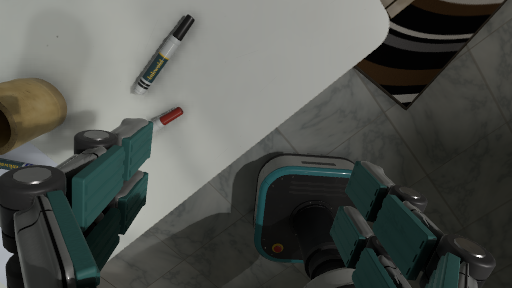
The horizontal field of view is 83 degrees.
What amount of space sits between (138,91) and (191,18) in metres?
0.134

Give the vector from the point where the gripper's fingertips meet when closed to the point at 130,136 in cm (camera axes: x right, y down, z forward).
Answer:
(-4.8, -2.6, -2.9)

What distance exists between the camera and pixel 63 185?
8.0 centimetres

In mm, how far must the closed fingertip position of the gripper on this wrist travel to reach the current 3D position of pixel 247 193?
1231

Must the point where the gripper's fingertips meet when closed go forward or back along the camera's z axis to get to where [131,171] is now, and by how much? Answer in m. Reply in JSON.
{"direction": "back", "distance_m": 0.026}

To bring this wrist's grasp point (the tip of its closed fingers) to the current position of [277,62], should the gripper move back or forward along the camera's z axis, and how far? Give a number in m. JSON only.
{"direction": "forward", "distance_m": 0.299}

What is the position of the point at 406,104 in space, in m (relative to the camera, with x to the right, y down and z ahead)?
(0.639, -0.168, 1.224)

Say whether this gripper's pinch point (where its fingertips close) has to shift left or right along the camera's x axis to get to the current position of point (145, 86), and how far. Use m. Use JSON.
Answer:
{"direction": "left", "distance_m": 0.164}

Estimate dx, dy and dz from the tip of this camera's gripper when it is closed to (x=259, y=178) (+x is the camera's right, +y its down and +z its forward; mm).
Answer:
(18, 122, 1067)

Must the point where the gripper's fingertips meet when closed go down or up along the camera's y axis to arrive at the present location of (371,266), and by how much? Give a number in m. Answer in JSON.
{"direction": "down", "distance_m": 0.029}

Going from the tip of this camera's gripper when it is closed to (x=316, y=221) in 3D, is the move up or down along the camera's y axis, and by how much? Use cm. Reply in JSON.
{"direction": "down", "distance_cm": 26.0}

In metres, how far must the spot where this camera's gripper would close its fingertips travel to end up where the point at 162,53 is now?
0.340

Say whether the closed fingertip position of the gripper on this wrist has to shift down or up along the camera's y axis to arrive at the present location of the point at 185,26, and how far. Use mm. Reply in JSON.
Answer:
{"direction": "up", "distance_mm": 190}

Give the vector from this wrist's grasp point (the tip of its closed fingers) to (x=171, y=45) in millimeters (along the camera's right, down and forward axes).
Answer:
(-119, -165, 269)

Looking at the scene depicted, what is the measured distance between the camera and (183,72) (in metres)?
0.446

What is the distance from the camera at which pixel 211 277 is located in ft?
5.022

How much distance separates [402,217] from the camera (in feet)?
0.354

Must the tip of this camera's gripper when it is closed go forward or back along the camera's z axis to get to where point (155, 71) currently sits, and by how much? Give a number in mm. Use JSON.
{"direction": "forward", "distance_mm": 282}

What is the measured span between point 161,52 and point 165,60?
1.2 centimetres
